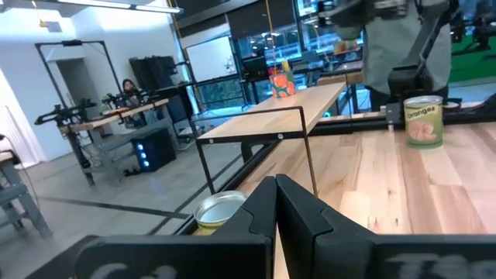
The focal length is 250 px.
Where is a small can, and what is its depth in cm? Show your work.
Pixel: (424, 105)
Opposite edges: (422, 96), (424, 148)
Apparent size = √((424 − 422)² + (148 − 96)²) = 52 px
Actual size ≈ 11.0 cm
Distance = focal length × actual size / apparent size = 250 × 11.0 / 52 = 52.9 cm
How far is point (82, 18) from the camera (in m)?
3.97
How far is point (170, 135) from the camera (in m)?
3.50
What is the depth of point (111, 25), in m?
4.14
